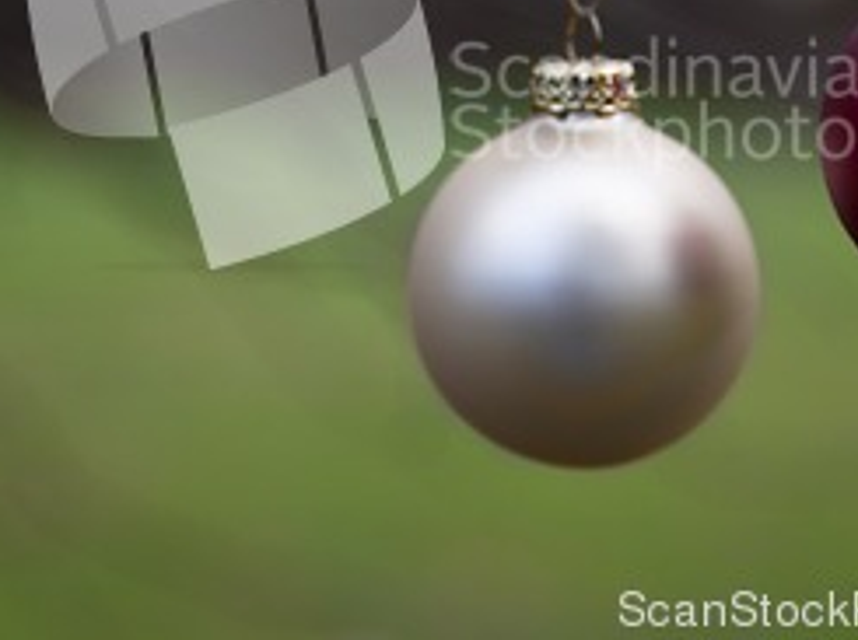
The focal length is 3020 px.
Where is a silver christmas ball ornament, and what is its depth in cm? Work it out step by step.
Location: (583, 278)
Edge pixels: (583, 61), (583, 463)
Span in the image = 463 − 61 = 402 px
Real span ≈ 7.1 cm
Depth = focal length × real span ÷ span in the image = 3020 × 7.1 ÷ 402 = 53.3 cm
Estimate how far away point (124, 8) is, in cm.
71.9
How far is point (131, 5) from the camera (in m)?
0.723
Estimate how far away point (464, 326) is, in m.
0.535
